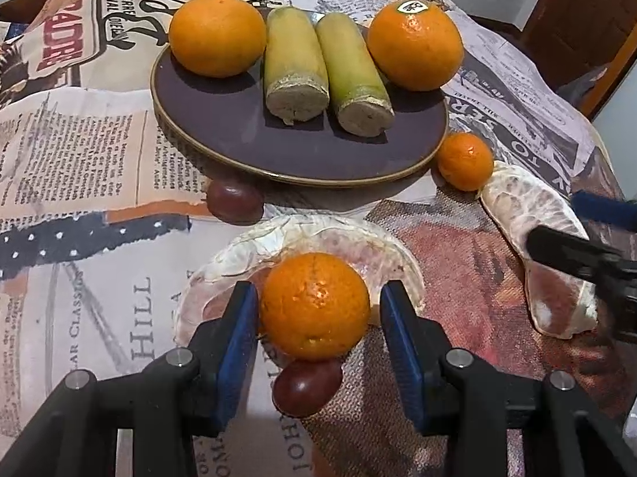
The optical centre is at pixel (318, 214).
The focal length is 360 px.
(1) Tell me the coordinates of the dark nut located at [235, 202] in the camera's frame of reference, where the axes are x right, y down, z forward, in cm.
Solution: (-3.9, 0.1, 15.6)
